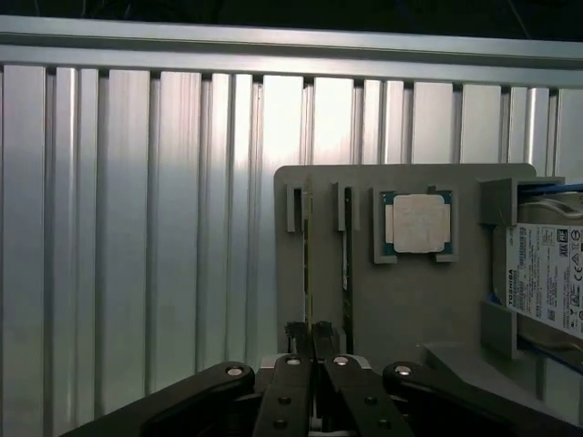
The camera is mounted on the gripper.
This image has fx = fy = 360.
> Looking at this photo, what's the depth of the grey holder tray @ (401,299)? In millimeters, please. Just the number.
278
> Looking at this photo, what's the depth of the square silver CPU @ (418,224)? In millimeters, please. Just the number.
265
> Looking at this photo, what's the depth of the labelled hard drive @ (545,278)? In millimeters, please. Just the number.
219
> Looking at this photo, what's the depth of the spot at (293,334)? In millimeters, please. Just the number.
144
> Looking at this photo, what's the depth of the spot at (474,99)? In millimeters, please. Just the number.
286
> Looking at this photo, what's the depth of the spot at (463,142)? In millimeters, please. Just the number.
286
